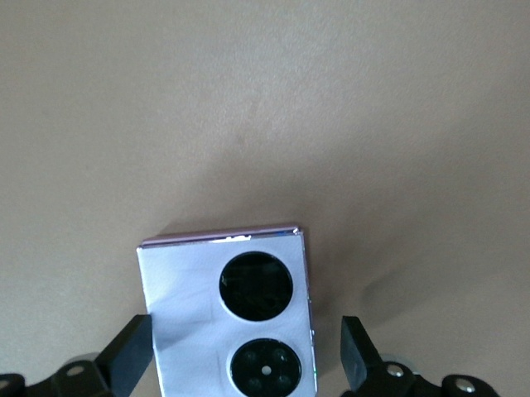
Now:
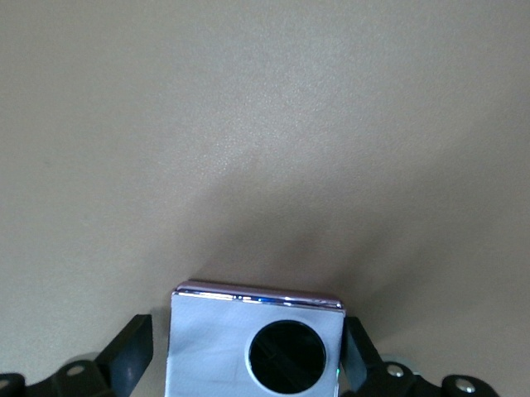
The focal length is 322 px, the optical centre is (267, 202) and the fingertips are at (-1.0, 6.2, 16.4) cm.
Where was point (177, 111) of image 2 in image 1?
[175, 57]
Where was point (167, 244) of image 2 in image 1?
[170, 195]
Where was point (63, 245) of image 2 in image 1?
[66, 195]
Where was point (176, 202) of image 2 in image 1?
[177, 151]
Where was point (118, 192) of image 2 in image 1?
[118, 141]
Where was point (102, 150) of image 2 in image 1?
[100, 100]
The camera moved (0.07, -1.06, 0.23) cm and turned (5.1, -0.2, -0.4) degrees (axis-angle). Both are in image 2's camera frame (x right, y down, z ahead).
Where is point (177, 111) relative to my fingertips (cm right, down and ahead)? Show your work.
Match in image 1: (175, 57)
Lens distortion: small
With the camera's turn undone = (175, 57) rotated by (-5.1, 0.2, 0.4) degrees = (180, 90)
Disparity in y = 90 - 111 = -21 px
Pixels from centre = 90 - 202 = -112 px
Depth = (focal length × move down - pixels from centre × move ahead) / disparity = (322 × (-1.06) - (-112) × 0.23) / (-21) = (-341.32 - (-25.76)) / (-21) = -315.56 / (-21) = 15.0 cm
Right of the camera = (x - centre x) × depth / focal length = (177 - 267) × 15.0 / 322 = -4.2 cm
Down from the camera = (y - centre y) × depth / focal length = (111 - 202) × 15.0 / 322 = -4.2 cm
Offset = (right, down, depth) - fingertips = (-4.2, -4.2, 15.0) - (-1.0, 6.2, 16.4) = (-3.2, -10.4, -1.4) cm
Between the fingers? no
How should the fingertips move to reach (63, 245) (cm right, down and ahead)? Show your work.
Match in image 1: (66, 195)
Lens distortion: small
With the camera's turn undone = (66, 195) rotated by (-5.1, 0.2, 0.4) degrees = (67, 222)
Disparity in y = 222 - 245 = -23 px
Pixels from centre = 222 - 202 = 20 px
Depth = (focal length × move down - pixels from centre × move ahead) / disparity = (322 × (-1.06) - 20 × 0.23) / (-23) = (-341.32 - 4.6) / (-23) = -345.92 / (-23) = 15.0 cm
Right of the camera = (x - centre x) × depth / focal length = (63 - 267) × 15.0 / 322 = -9.5 cm
Down from the camera = (y - centre y) × depth / focal length = (245 - 202) × 15.0 / 322 = 2.0 cm
Offset = (right, down, depth) - fingertips = (-9.5, 2.0, 15.0) - (-1.0, 6.2, 16.4) = (-8.5, -4.2, -1.4) cm
Between the fingers? no
